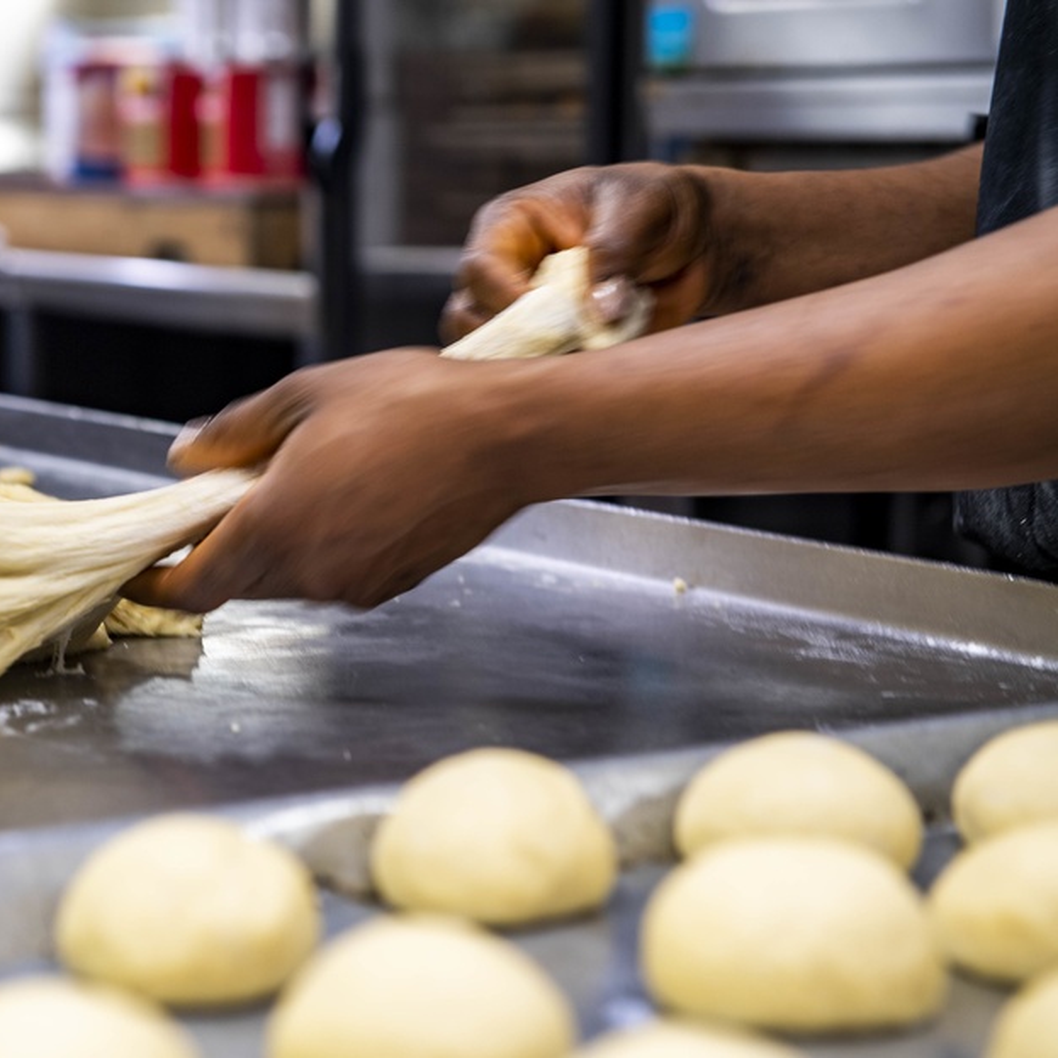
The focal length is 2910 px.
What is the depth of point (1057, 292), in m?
0.921
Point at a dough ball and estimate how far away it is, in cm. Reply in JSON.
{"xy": [793, 939], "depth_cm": 78.9}
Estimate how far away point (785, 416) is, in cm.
95.4
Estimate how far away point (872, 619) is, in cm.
112.9
